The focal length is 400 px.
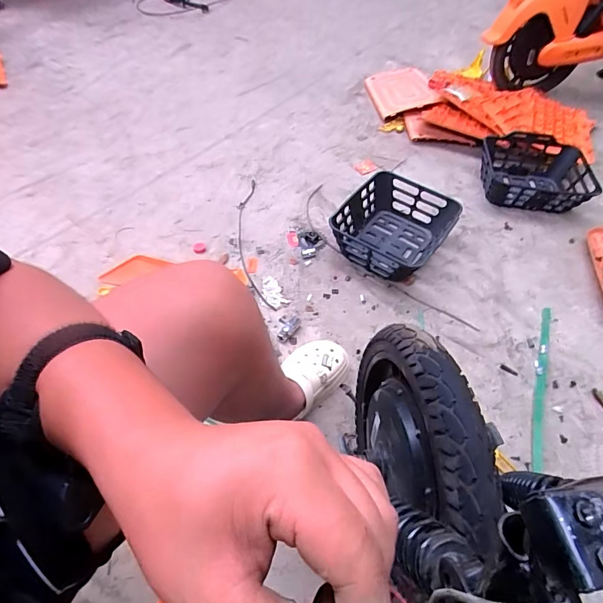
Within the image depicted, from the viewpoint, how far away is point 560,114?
169.5 cm

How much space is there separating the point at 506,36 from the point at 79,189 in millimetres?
1877

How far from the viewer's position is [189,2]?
2.222 meters

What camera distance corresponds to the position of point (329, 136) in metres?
1.669

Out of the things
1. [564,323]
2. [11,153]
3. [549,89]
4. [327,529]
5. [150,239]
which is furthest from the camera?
[549,89]

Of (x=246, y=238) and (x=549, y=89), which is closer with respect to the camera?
(x=246, y=238)

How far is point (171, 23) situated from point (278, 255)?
156.0 cm

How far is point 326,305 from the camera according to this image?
105.6cm

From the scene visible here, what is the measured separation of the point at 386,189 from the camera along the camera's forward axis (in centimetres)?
128.1

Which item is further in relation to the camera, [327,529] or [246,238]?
[246,238]

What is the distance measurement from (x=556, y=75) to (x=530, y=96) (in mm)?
397

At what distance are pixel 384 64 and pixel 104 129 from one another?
160.5cm

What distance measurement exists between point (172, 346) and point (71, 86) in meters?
1.755

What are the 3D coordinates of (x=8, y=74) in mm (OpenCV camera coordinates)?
(-1169, -908, 1592)

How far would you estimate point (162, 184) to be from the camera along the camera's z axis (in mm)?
1306

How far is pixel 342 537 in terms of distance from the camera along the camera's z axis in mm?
134

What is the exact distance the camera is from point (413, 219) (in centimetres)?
130.2

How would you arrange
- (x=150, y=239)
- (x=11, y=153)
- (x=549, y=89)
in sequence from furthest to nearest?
(x=549, y=89)
(x=11, y=153)
(x=150, y=239)

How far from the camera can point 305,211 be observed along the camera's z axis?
1306mm

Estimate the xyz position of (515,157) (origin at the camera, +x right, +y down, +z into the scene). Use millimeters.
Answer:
(831, -557, 1546)

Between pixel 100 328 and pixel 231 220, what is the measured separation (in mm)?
1028

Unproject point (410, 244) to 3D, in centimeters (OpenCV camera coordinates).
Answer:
(33.9, -17.5, 123.4)

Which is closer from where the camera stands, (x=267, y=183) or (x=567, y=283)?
(x=567, y=283)
